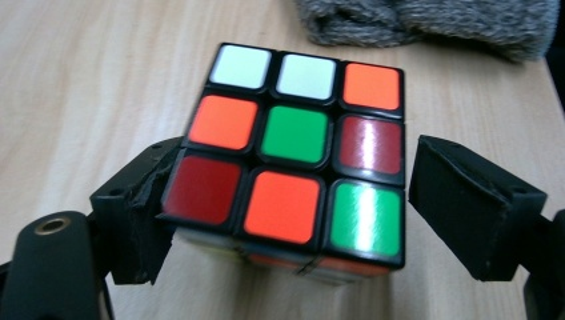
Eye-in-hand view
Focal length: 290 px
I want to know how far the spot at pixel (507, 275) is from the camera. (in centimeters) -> Around 7 centimeters.
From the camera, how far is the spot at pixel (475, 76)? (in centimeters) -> That's 16 centimeters.
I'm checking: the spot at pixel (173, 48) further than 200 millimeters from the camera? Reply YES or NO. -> NO.
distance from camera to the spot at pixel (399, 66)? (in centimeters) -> It's roughly 16 centimeters from the lens.
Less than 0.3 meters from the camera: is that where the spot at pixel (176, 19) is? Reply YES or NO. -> YES.
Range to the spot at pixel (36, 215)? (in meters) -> Approximately 0.12 meters.
